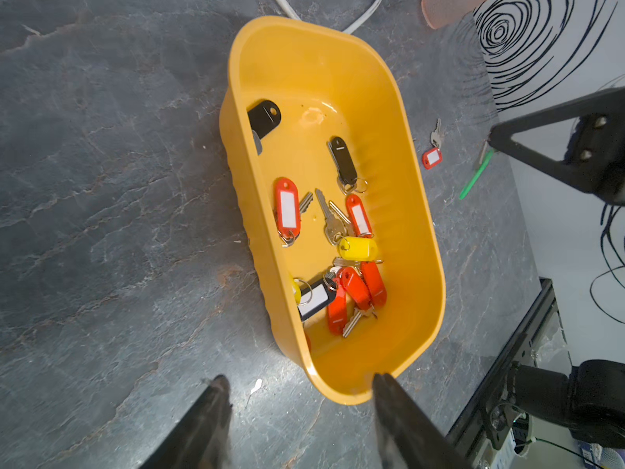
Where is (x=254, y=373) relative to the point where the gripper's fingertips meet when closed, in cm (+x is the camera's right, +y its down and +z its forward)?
(-4.1, 4.8, 10.3)

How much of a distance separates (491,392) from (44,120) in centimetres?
55.4

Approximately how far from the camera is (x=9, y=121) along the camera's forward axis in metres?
0.137

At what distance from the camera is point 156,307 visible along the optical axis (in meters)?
0.166

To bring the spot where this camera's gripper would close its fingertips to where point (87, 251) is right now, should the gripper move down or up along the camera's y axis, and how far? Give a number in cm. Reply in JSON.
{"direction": "up", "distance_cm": 4.2}

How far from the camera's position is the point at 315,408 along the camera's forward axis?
226mm

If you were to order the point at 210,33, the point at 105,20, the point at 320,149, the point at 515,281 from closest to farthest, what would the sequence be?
the point at 105,20
the point at 210,33
the point at 320,149
the point at 515,281

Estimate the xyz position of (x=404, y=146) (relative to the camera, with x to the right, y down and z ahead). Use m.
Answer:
(0.084, -0.075, 0.245)

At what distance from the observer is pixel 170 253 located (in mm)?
175

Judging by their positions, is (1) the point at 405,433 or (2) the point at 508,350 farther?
(2) the point at 508,350

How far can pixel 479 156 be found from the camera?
0.482 meters

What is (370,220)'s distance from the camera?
0.287m

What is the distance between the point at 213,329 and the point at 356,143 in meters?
0.216

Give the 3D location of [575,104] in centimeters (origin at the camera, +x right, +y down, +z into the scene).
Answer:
(19.3, -8.9, 20.1)

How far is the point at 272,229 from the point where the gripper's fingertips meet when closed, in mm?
80

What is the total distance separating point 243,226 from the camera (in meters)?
0.207

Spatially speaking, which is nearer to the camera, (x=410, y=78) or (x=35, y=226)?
(x=35, y=226)

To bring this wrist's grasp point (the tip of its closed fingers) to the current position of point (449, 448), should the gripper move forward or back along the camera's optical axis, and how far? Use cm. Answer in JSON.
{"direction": "back", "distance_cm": 3.2}

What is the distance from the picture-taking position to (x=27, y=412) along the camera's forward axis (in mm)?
127

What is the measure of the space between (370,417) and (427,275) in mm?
142

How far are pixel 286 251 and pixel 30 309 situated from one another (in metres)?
0.159

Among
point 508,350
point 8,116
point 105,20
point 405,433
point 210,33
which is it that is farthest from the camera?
point 508,350

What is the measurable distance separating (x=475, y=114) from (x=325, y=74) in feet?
1.302

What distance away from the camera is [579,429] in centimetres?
35.0

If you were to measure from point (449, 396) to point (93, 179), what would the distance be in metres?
0.429

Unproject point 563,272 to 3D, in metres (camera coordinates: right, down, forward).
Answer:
(0.549, 0.077, 0.596)
